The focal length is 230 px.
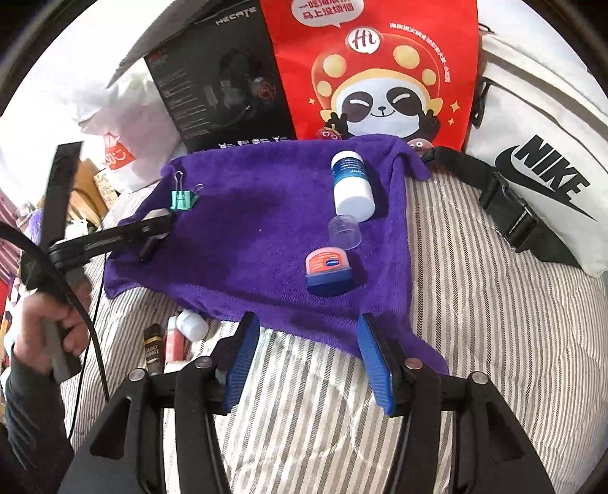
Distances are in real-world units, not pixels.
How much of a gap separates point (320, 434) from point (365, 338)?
9.0 cm

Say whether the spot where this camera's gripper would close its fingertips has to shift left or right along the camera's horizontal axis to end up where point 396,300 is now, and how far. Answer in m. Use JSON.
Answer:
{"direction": "right", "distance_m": 0.054}

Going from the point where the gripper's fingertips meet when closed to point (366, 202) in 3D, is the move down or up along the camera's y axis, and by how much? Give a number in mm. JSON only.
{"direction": "up", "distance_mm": 84}

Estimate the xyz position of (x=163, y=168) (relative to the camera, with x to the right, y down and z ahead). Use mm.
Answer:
(-239, -147, 309)

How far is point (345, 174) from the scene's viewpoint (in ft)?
0.676

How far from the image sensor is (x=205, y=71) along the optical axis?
0.220 metres

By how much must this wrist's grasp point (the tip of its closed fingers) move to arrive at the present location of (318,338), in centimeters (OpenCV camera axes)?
(0.5, 1.7, 2.2)

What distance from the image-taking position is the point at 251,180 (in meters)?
0.285

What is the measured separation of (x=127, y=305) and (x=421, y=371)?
30.8cm

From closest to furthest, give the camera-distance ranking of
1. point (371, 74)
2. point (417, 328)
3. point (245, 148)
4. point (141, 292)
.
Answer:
point (417, 328) < point (371, 74) < point (141, 292) < point (245, 148)

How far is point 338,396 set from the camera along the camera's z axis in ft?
0.470

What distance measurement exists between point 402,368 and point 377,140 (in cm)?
23.7

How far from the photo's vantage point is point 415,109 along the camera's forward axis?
208mm

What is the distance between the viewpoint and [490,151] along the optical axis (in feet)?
0.634

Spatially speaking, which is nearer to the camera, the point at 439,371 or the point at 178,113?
the point at 439,371

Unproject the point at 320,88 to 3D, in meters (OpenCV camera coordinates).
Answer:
(0.013, -0.196, 0.218)

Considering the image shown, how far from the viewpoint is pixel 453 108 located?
7.47 inches

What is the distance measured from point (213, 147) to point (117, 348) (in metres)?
0.335

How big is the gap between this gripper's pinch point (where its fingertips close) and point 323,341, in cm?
3.6

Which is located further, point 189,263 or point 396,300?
point 189,263

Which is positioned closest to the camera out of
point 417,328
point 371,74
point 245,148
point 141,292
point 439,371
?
point 439,371

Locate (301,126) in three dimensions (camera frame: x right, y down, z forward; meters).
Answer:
(-0.010, -0.172, 0.270)

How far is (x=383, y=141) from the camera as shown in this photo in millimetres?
226

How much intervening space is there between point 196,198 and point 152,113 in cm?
19.3

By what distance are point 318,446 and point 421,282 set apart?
15.1cm

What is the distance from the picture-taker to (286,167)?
0.276 metres

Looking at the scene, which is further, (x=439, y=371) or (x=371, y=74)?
(x=371, y=74)
